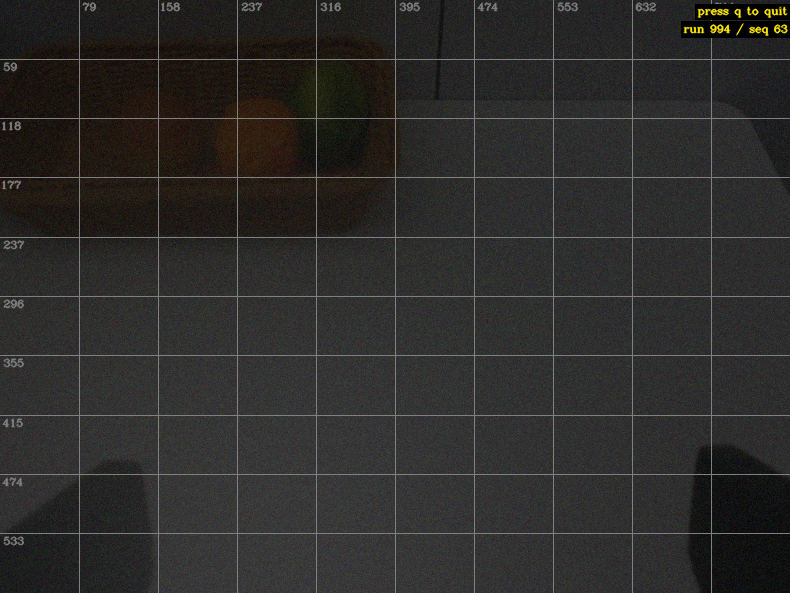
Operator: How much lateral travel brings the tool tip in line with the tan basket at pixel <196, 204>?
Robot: 13.3 cm left
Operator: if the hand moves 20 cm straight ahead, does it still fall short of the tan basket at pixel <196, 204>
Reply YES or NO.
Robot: YES
